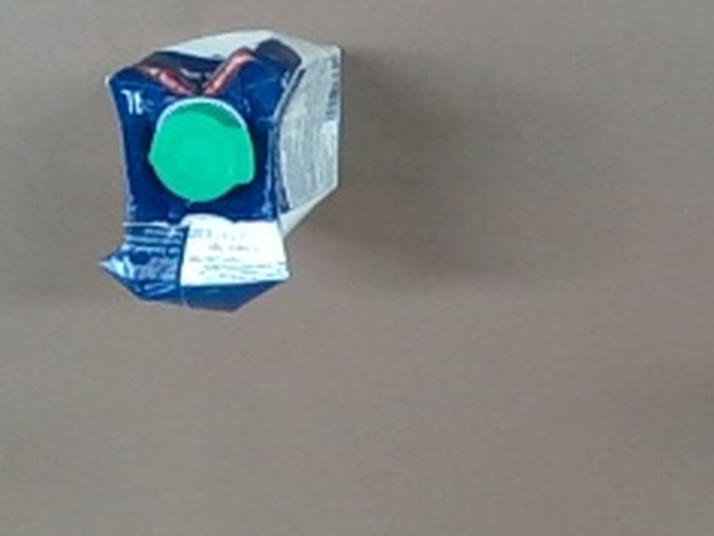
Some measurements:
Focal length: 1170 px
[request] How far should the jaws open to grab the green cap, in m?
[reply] approx. 0.033 m
